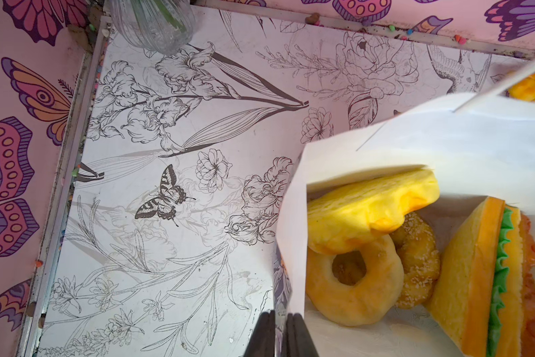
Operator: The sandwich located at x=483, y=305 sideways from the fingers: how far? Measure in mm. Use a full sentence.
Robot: The horizontal offset in the image from the tool tip to the sandwich located at x=483, y=305 is 164 mm right.
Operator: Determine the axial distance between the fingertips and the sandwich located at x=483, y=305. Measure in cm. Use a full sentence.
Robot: The sandwich located at x=483, y=305 lies ahead of the gripper tips, along the gripper axis, by 6.6 cm.
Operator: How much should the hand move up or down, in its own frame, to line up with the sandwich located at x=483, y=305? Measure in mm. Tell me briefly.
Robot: It's 70 mm down in the gripper's frame.
